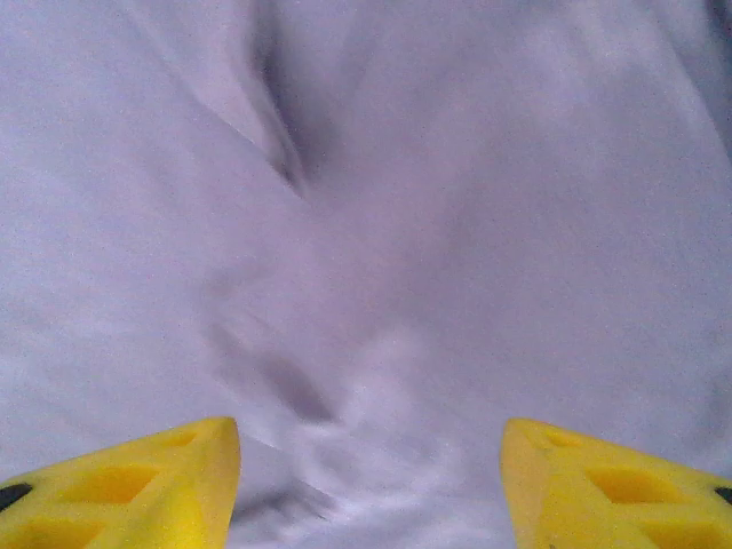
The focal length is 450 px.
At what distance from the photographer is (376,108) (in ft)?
0.491

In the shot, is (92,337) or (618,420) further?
(92,337)

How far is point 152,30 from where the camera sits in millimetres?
159

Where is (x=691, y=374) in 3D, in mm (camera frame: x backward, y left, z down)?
(-150, -108, 35)

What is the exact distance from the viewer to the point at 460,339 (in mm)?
163

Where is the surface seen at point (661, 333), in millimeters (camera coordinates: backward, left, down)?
(-149, -98, 21)

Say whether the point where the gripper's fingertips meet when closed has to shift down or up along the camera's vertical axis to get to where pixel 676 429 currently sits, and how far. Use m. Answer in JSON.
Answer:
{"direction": "down", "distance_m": 0.021}

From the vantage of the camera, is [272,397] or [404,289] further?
[272,397]

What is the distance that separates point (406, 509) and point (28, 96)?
226 millimetres

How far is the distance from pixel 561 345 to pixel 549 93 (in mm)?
84

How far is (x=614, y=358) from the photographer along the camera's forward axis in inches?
6.05

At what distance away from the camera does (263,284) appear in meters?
0.174

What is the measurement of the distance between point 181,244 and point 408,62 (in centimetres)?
11.0

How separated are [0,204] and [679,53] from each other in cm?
25.9

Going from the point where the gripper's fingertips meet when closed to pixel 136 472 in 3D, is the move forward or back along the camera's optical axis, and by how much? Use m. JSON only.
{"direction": "back", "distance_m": 0.023}

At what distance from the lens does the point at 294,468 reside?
0.630 ft

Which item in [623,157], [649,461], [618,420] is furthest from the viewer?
[618,420]

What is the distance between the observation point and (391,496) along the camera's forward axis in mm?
186

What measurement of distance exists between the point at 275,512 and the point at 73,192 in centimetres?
16.3

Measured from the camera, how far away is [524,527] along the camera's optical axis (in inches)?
3.23

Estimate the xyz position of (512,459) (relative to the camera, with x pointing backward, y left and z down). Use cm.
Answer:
(-8.7, -2.8, 3.7)

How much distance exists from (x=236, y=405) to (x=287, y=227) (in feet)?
0.269

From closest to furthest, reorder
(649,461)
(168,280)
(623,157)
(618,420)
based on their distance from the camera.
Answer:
1. (649,461)
2. (623,157)
3. (618,420)
4. (168,280)

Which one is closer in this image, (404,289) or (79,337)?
(404,289)

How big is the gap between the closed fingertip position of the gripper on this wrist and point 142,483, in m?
0.043

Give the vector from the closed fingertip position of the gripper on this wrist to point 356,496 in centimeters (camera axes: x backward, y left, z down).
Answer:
(-9.6, 0.7, 6.1)

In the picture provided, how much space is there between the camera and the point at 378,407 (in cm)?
17.7
